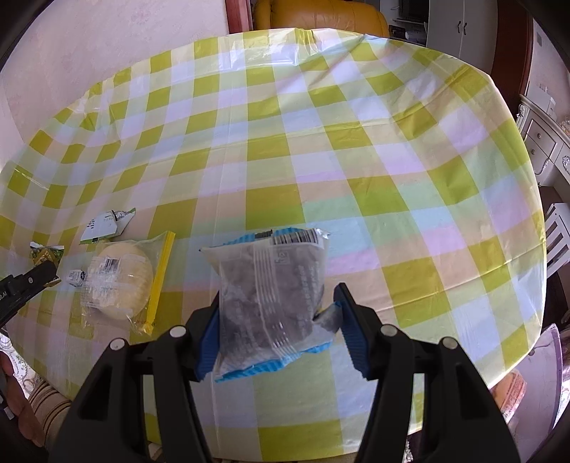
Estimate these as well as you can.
the sachet located at (x=105, y=224) depth estimate	7.1 inches
camera range to the bun bag located at (x=123, y=281)	5.1 inches
the spot at (x=413, y=120) z-depth	9.8 inches
the bun bag located at (x=123, y=281) to the sachet located at (x=105, y=224) straight line	4.0 inches
distance from camera to the spot at (x=197, y=204)	9.0 inches
distance from the spot at (x=239, y=267) to the spot at (x=197, y=204)	6.2 inches
the spot at (x=296, y=208) z-depth	8.4 inches
dist the spot at (x=322, y=64) to the spot at (x=413, y=120)	8.8 inches
